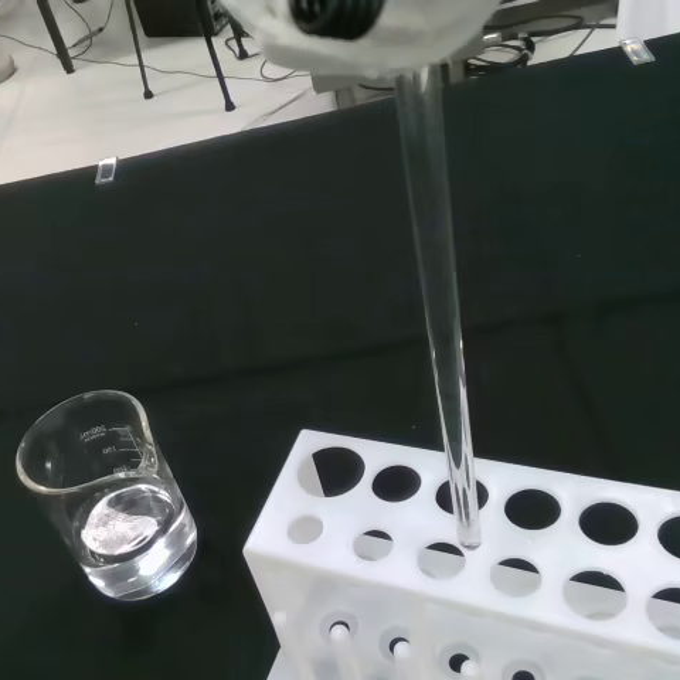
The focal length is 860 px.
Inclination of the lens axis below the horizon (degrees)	41
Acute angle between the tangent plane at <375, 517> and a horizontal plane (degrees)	1
